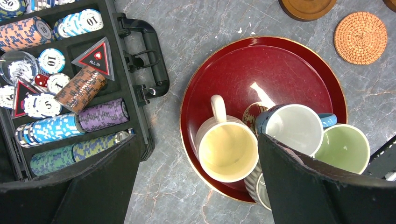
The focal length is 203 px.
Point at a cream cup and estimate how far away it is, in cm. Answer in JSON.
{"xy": [228, 150], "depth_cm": 38.1}
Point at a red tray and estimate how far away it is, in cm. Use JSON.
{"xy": [280, 65], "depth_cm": 37.7}
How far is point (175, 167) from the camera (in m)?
0.387
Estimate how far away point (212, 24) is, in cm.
37.6
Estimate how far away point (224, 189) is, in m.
0.374
